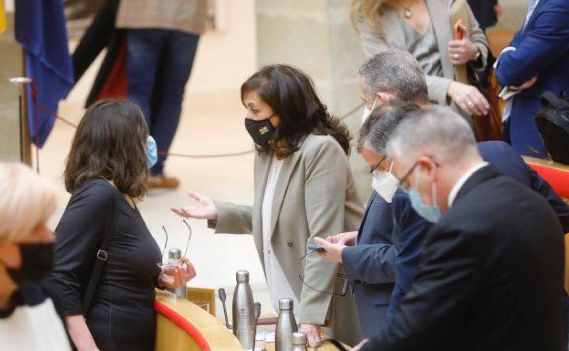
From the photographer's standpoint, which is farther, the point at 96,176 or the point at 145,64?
the point at 145,64

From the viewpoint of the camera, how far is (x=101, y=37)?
17.9 meters

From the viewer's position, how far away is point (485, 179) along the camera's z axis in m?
6.05

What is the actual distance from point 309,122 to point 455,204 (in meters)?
3.92

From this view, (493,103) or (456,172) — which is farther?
(493,103)

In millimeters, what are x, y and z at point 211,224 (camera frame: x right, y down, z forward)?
(-346, 234, 10568)

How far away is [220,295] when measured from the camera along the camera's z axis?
9.78 m

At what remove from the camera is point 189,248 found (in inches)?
615

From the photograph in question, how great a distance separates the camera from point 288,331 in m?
8.76

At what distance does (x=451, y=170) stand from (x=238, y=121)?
62.1ft

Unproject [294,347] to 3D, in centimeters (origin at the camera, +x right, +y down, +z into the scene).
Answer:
(4, 60, 782)

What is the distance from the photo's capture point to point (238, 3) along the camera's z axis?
26.3m

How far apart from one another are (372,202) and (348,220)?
138 cm

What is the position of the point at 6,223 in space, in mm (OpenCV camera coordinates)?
(-688, 118, 5518)

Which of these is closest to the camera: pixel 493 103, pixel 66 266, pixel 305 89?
pixel 66 266

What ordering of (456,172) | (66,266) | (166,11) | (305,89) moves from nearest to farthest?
1. (456,172)
2. (66,266)
3. (305,89)
4. (166,11)

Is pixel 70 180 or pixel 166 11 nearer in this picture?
pixel 70 180

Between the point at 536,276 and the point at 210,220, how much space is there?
4.78 meters

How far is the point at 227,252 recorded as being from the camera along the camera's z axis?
50.9ft

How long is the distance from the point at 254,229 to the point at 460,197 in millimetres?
4170

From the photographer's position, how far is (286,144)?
980 cm

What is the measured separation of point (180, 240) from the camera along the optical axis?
15.6 metres

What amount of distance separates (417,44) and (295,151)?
8.66 feet
